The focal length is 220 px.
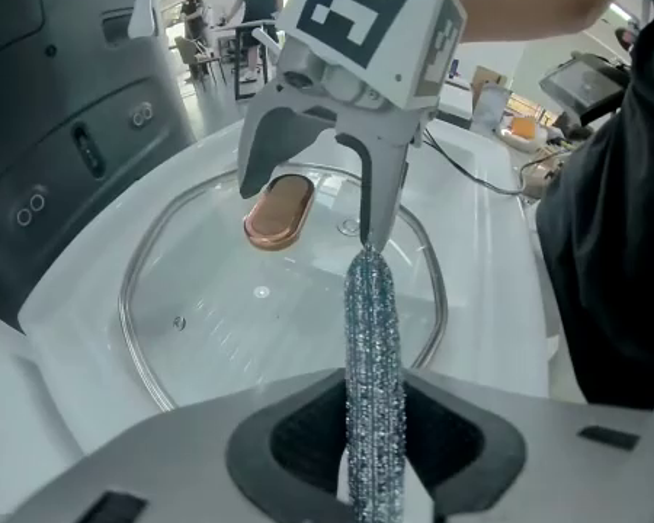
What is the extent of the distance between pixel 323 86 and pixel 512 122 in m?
3.88

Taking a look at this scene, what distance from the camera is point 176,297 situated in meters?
0.19

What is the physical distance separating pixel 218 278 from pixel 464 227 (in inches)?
11.47

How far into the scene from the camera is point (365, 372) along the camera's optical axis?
0.253ft

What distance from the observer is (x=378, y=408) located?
0.07 metres

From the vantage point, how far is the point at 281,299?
21.4 cm

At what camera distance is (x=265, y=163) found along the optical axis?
7.47 inches

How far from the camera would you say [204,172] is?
274 mm

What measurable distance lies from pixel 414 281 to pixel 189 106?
320.7 centimetres

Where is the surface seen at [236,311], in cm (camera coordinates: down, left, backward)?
(4.7, 8.6, -20.1)

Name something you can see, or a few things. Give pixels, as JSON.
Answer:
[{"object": "metallic mesh scrubber", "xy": [374, 352]}]

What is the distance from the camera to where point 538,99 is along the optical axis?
202.1cm

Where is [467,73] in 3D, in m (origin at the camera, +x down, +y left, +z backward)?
(-2.905, -1.982, -2.211)

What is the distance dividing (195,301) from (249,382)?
0.09m

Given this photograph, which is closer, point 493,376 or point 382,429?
point 382,429

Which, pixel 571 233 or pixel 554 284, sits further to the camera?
pixel 554 284

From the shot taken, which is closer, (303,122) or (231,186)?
(303,122)

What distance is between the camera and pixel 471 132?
0.39 meters
